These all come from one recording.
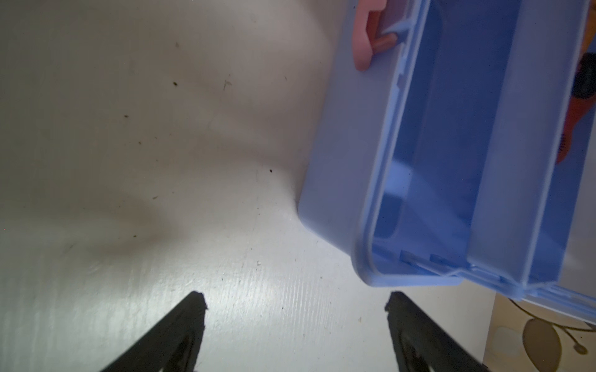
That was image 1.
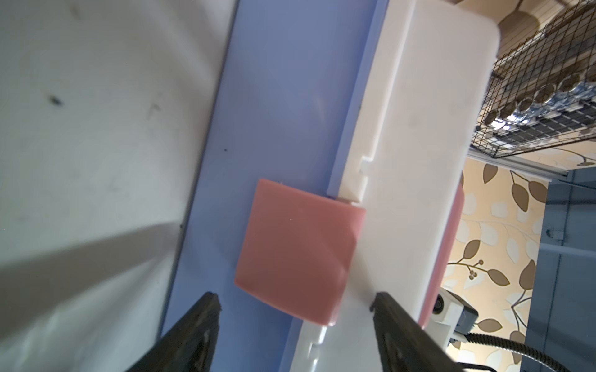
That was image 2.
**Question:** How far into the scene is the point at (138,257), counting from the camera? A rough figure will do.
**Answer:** ~8 centimeters

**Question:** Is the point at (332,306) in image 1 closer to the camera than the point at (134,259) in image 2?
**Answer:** No

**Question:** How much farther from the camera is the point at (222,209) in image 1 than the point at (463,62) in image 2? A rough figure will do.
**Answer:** 4 centimeters

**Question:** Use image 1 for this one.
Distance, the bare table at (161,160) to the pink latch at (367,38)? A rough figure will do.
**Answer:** ~12 centimeters

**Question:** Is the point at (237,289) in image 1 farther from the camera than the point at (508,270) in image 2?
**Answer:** No

